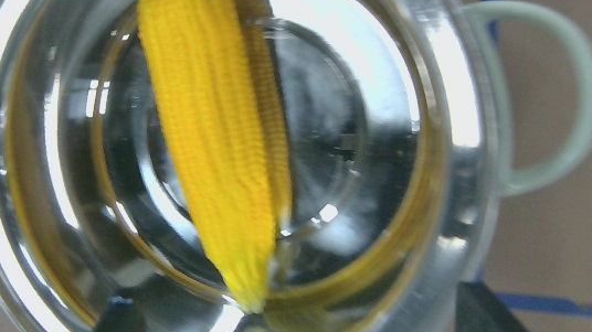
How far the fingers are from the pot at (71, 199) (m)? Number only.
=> 0.166
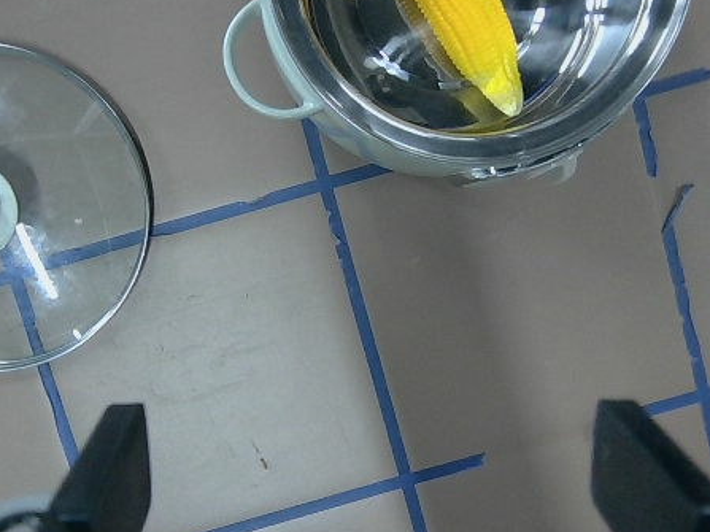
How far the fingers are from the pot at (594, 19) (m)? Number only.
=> 0.387
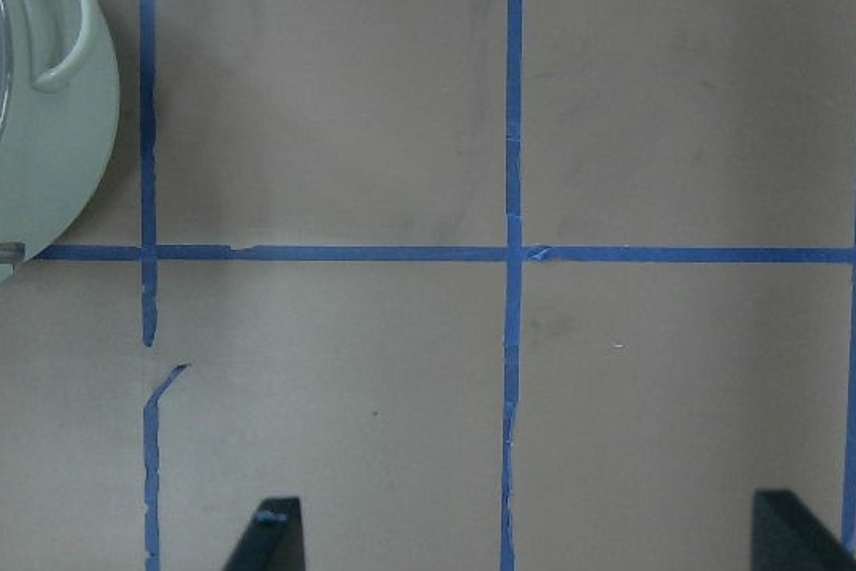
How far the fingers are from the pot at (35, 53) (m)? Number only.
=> 0.338
